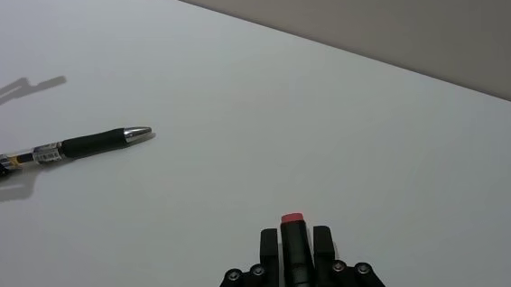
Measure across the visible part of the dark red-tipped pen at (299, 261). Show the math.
Real span ≈ 1.2 cm
Opposite edges: (284, 263), (312, 261)
Span in pixels = √((312 - 284)² + (263 - 261)²) = 28 px
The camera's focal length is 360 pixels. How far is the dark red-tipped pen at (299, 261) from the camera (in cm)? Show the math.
Distance from the camera = focal length · real span / span in pixels = 360 · 1.2 / 28 = 15.4 cm
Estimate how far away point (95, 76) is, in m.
0.29
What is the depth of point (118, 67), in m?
0.29
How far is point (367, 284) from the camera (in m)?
0.13
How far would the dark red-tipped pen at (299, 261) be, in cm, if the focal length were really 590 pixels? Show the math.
Distance from the camera = focal length · real span / span in pixels = 590 · 1.2 / 28 = 25.3 cm
